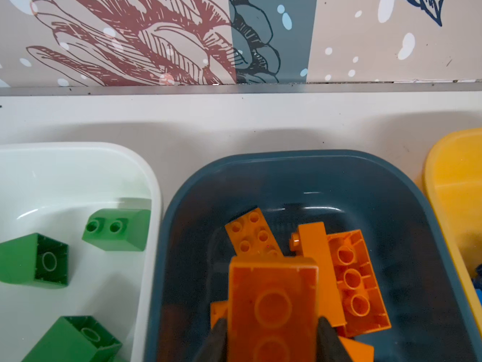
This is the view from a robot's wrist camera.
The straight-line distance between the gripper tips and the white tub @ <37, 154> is 18.5 cm.
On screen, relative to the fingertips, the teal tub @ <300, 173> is higher.
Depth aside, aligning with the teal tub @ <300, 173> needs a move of 2.3 cm right and 1.8 cm up.
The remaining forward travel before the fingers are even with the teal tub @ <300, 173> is 10.1 cm.
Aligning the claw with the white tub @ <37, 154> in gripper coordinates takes 15.5 cm left and 3.4 cm up.
